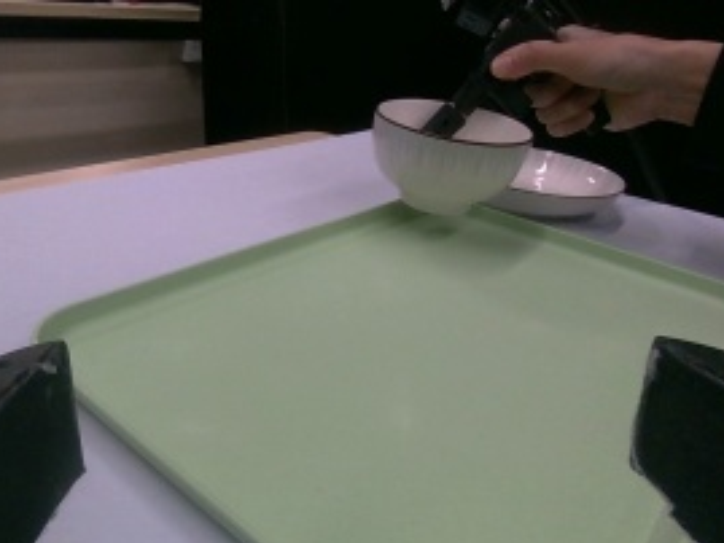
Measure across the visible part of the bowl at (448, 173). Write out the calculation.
True span ~ 10.0 cm
Edges: (374, 145), (515, 172)
Span in pixels = sqrt((515 - 374)**2 + (172 - 145)**2) = 144 px
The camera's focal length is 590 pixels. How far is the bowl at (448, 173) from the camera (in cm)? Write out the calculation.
Distance from the camera = focal length * true span / span in pixels = 590 * 10.0 / 144 = 41.0 cm
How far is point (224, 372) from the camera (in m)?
0.276
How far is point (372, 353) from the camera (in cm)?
30.0
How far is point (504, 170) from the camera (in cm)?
40.8
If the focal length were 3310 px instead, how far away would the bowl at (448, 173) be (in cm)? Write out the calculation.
Distance from the camera = focal length * true span / span in pixels = 3310 * 10.0 / 144 = 229.9 cm
